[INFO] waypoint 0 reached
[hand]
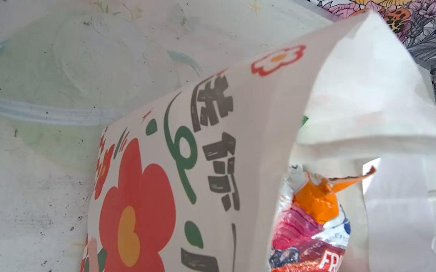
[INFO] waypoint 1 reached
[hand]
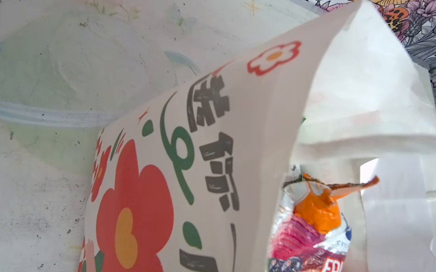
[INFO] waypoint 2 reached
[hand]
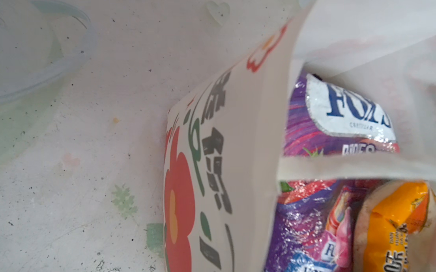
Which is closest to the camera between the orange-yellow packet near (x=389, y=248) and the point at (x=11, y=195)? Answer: the orange-yellow packet near (x=389, y=248)
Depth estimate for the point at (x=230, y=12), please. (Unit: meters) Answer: around 0.379 metres
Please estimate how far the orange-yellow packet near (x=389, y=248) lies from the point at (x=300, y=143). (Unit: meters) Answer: around 0.066 metres
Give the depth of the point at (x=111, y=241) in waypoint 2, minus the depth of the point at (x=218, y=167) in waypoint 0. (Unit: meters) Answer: 0.186 metres
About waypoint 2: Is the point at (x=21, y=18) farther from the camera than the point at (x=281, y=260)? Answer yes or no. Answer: yes
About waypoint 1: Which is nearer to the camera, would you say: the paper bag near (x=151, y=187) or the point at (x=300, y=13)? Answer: the paper bag near (x=151, y=187)
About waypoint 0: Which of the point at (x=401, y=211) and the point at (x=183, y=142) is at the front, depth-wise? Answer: the point at (x=183, y=142)
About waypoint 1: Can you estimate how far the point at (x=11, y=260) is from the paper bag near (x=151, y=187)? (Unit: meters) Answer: around 0.223 metres
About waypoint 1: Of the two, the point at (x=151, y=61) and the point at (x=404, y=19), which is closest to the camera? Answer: the point at (x=151, y=61)
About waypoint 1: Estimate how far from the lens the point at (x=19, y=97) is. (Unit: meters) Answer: around 0.295 metres
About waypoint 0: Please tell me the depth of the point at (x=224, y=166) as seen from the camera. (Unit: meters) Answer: around 0.093 metres
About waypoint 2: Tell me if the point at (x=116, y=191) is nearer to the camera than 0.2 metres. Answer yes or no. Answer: no
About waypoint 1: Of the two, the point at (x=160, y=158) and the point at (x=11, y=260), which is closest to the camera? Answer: the point at (x=160, y=158)
